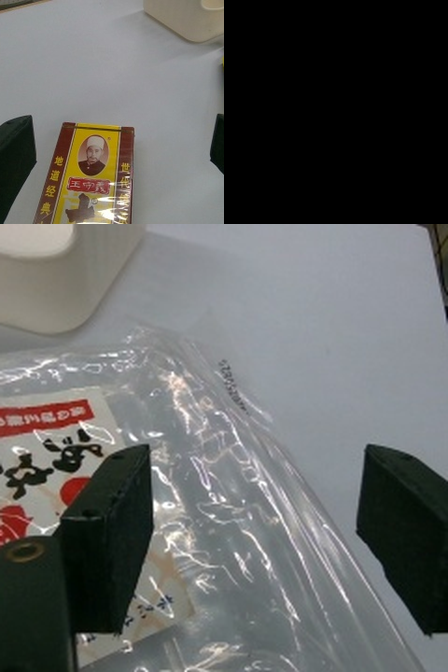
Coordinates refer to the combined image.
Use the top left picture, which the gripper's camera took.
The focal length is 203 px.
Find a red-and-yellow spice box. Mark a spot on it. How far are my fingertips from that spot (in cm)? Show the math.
Where the fingertips would meet: at (120, 123), depth ≈ 11.2 cm
Red-and-yellow spice box: at (91, 180), depth ≈ 13.4 cm
Ahead = object depth - fingertip depth = 13.4 - 11.2 = 2.2 cm
Right of the fingertips ≈ -1.7 cm
Down from the fingertips ≈ 3.9 cm
Total distance = √(ahead² + right² + down²) = √(2.2² + (-1.7)² + 3.9²) = 4.8 cm
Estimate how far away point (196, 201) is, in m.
0.145
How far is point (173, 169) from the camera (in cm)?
16.1
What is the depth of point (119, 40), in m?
0.282
